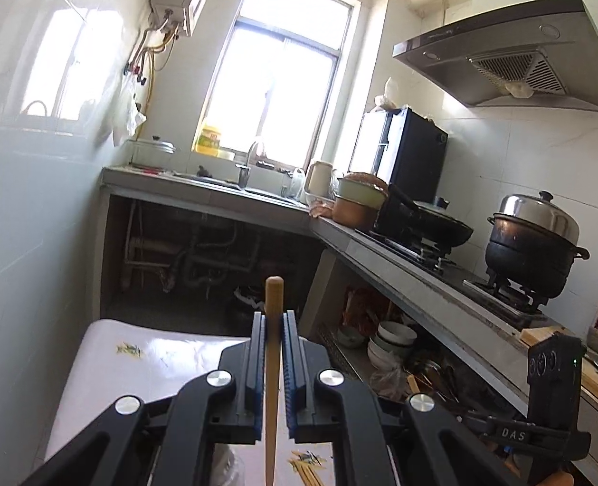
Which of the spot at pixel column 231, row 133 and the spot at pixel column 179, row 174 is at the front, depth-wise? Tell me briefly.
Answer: I'd say the spot at pixel column 179, row 174.
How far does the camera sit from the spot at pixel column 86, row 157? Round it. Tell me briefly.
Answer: That's 0.77 m.
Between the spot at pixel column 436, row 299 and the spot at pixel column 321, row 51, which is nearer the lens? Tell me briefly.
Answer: The spot at pixel column 436, row 299 is nearer the lens.
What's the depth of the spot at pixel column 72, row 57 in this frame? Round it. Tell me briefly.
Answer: Approximately 0.45 m.
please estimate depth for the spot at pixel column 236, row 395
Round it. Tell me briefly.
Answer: Depth: 0.07 m.
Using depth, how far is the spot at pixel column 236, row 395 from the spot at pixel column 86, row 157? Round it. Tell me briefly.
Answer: Looks like 1.04 m.
